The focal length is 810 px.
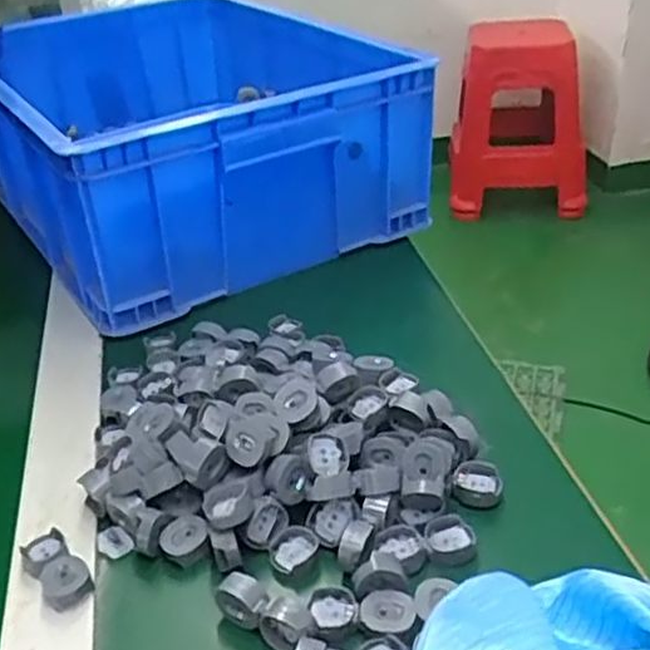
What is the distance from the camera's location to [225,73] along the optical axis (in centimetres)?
100.8

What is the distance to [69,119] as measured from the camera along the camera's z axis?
1.000 meters

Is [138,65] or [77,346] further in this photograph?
[138,65]

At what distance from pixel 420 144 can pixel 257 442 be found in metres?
0.388

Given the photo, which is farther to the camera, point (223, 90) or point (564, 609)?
point (223, 90)

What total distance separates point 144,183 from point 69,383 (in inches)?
6.37

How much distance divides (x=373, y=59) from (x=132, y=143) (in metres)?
0.300

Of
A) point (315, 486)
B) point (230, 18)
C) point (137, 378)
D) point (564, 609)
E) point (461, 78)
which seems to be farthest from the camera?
point (461, 78)

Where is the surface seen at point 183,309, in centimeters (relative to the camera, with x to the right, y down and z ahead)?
(-12.0, -1.3, 68.8)

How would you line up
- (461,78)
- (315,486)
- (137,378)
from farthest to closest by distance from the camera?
(461,78) → (137,378) → (315,486)

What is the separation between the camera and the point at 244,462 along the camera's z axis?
1.589ft

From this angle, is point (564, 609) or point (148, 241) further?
point (148, 241)

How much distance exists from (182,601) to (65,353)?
0.265 meters

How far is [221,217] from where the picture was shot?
671 millimetres

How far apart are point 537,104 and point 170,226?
6.102 feet

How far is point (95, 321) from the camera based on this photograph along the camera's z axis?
67.0 cm

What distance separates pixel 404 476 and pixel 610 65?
2.059 metres

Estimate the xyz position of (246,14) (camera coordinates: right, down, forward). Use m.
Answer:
(-0.093, -0.367, 0.948)

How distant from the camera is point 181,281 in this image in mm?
676

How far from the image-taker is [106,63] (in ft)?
3.275

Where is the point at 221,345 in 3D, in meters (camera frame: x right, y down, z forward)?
(-0.079, 0.016, 0.622)

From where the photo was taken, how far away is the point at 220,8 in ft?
3.257

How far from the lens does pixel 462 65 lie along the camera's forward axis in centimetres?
221.0
